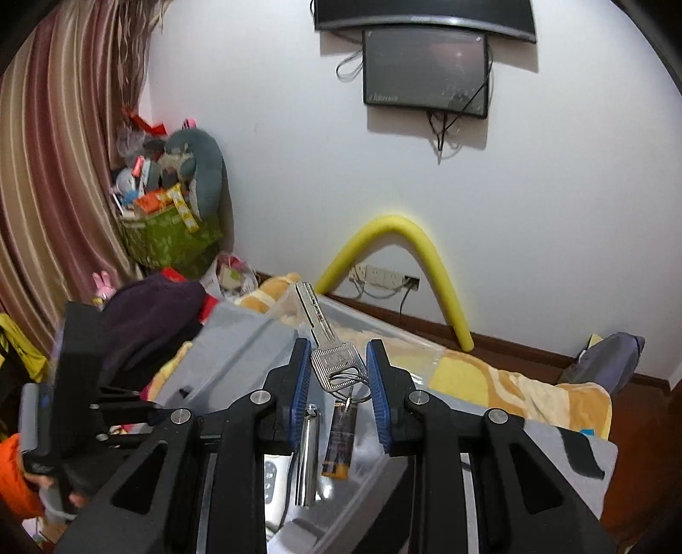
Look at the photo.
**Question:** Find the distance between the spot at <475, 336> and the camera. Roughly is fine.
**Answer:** Approximately 43 in.

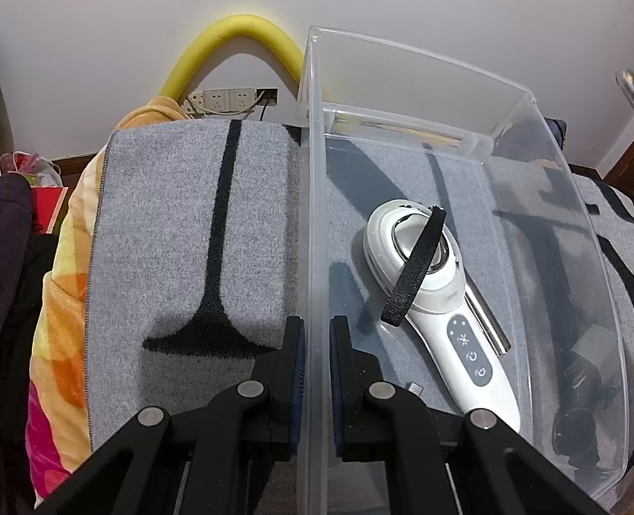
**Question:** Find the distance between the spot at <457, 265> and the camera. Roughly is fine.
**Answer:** Approximately 6 in.

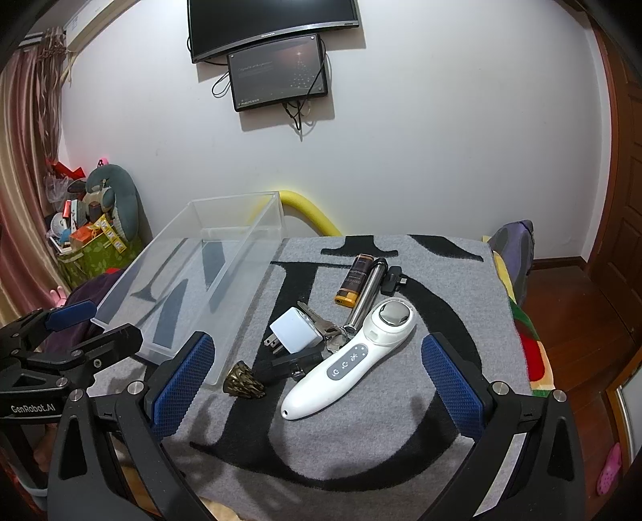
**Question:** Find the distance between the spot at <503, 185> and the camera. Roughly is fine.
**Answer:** Approximately 37 in.

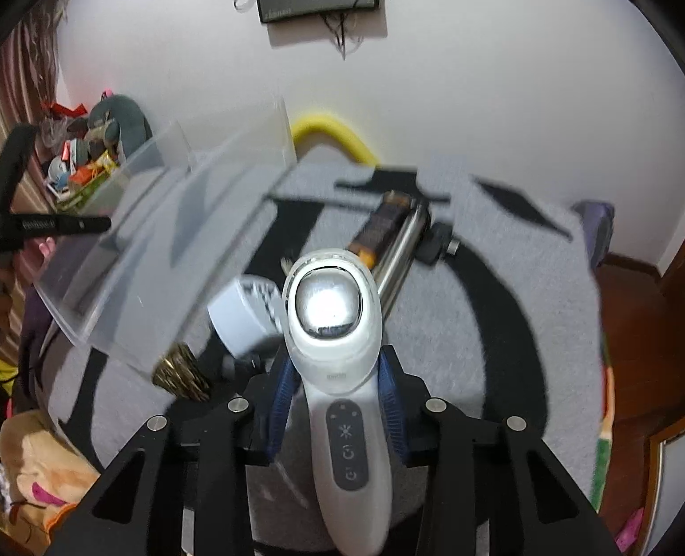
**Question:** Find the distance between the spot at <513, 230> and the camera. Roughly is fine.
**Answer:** Approximately 8 in.

